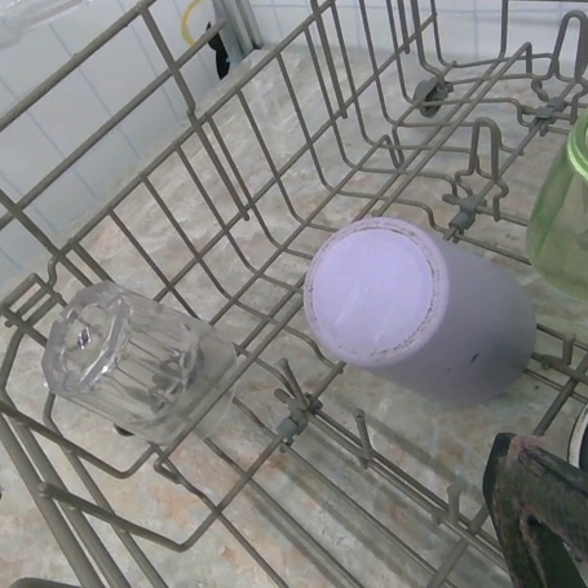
### Relative distance to fingertips: is the lavender tumbler near [409, 306] or the green tumbler near [583, 219] closer?
The lavender tumbler.

